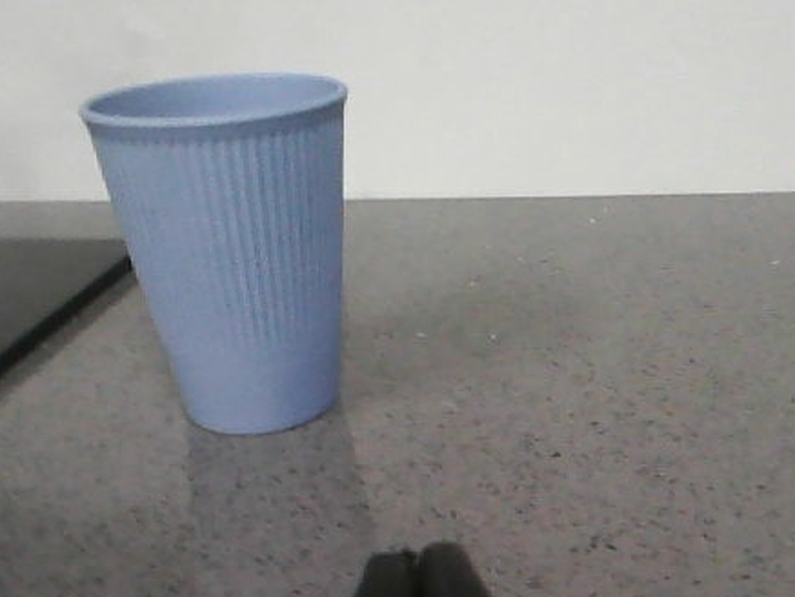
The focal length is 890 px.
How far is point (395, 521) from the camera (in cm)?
25.7
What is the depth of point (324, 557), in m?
0.243
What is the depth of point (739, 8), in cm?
49.3
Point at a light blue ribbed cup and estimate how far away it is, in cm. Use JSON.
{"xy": [221, 164], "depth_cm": 25.2}
